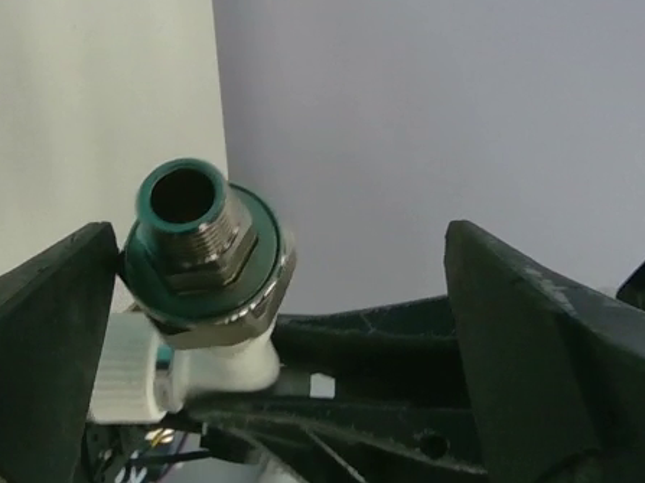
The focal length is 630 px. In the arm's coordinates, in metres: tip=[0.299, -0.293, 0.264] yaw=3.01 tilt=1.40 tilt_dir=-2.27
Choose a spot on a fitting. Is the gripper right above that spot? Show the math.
Fitting: pixel (208, 270)
Going straight down, the gripper lands at: (277, 231)
Gap right in the picture ≈ -0.018 m
Gap up in the picture ≈ -0.008 m
Picture right, in the arm's axes = (cos(yaw), sin(yaw)) = (cos(3.01), sin(3.01)) = (-0.991, 0.131)
Picture up, in the arm's axes = (-sin(yaw), cos(yaw)) = (-0.131, -0.991)
Move = gap right × picture right + gap up × picture up = -0.018 × (-0.991, 0.131) + (-0.008) × (-0.131, -0.991) = (0.019, 0.006) m
Target = tip + move = (0.299, -0.293) + (0.019, 0.006) = (0.318, -0.287) m
Length of the move = √(0.019² + 0.006²) = 0.01992 m
Lined up (within 0.02 m)? 0.01992 < 0.02, so yes
